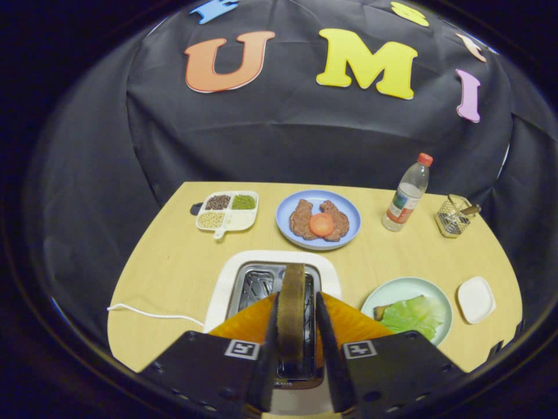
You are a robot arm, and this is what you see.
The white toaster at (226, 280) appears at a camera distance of 17.1 cm.
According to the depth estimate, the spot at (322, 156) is 65.0 cm from the camera.
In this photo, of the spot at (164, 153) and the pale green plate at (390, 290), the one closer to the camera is the pale green plate at (390, 290).
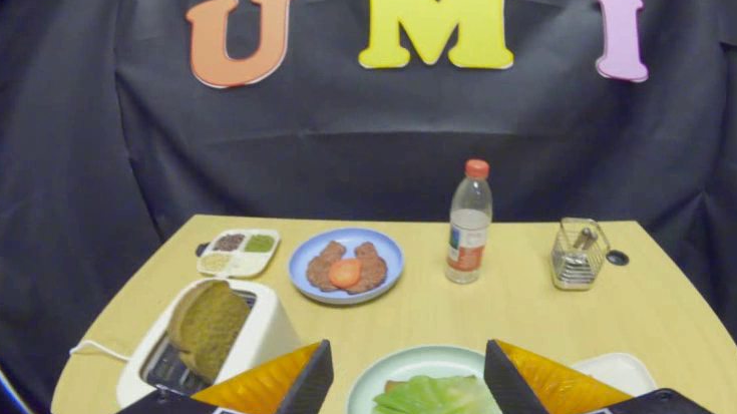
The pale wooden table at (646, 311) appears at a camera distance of 36.9 cm.
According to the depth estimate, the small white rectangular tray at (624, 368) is 28.3 cm from the camera.
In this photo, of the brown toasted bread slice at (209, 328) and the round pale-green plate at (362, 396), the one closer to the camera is the brown toasted bread slice.
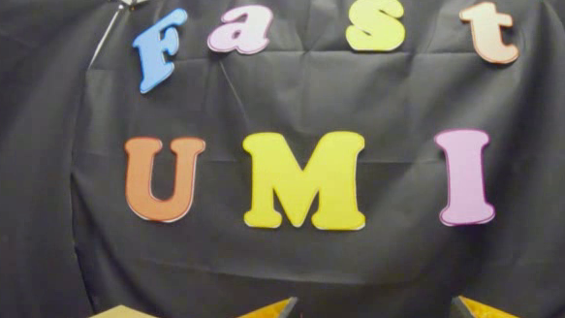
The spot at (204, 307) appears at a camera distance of 89.3 cm.
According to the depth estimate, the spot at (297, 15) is 98.4 cm from the camera.
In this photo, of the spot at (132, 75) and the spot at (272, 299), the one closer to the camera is the spot at (272, 299).
